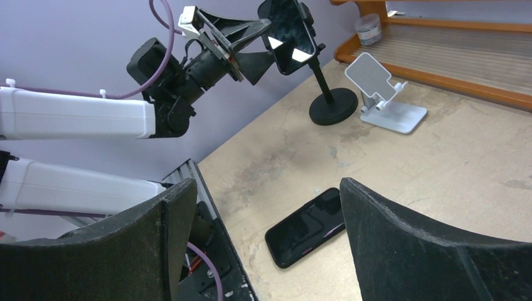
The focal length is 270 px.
relative to the white folding stand seen at <392, 115>, is the black phone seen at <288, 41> down or up in the photo Up
In relation to the white folding stand seen at <392, 115>, is the black phone right or left in the image? Left
